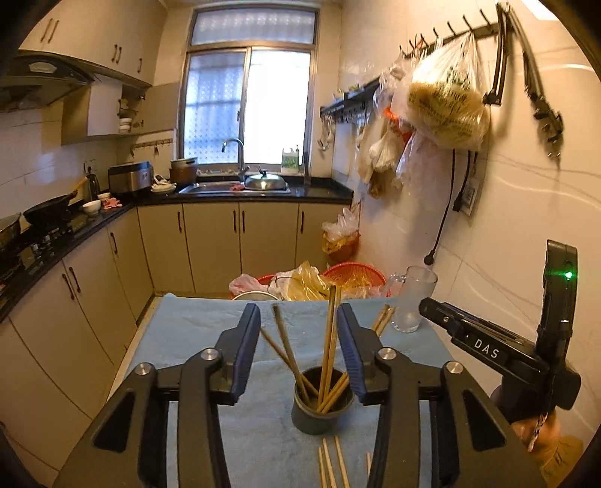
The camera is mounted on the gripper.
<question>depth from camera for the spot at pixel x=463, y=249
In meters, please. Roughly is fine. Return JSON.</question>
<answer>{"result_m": 0.55}</answer>
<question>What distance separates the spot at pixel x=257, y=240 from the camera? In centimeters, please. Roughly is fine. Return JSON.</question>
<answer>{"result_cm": 149}</answer>
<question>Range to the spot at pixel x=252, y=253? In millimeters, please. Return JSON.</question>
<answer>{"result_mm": 1522}</answer>
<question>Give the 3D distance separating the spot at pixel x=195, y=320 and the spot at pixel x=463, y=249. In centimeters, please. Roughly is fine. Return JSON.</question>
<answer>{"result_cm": 74}</answer>
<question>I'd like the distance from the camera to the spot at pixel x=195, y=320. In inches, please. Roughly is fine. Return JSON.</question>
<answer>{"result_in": 19}</answer>
